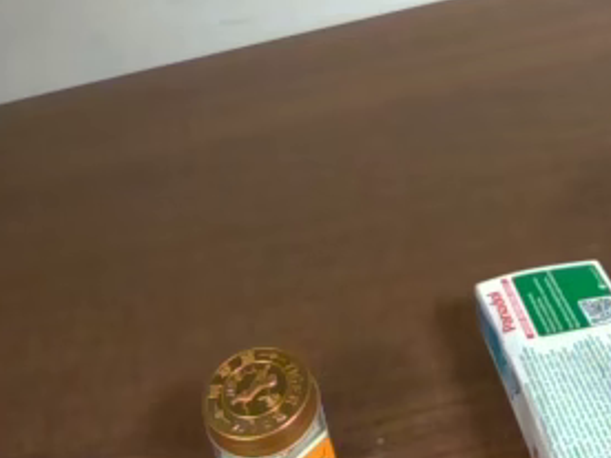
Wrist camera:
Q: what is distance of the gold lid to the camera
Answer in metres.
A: I'd estimate 0.241 m.
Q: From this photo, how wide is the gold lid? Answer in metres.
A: I'd say 0.039 m.
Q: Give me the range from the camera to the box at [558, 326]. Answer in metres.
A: Close to 0.267 m.
